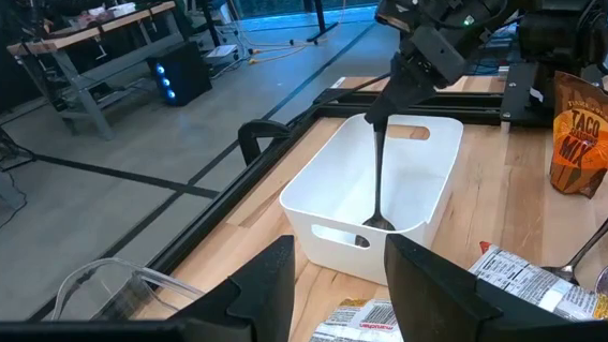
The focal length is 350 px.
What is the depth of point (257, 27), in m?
5.003
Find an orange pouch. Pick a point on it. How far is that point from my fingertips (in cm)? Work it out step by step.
Where the fingertips would meet: pixel (345, 251), depth: about 11.0 cm
Orange pouch: pixel (588, 138), depth: about 34.1 cm
Forward = object depth - fingertip depth = 34.1 - 11.0 = 23.1 cm
Right of the fingertips: about 26.3 cm
Down from the fingertips: about -7.0 cm
Total distance = sqrt(forward^2 + right^2 + down^2) = sqrt(23.1^2 + 26.3^2 + (-7.0)^2) = 35.7 cm
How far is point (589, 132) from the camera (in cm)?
34.0
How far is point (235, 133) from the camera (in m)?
2.669
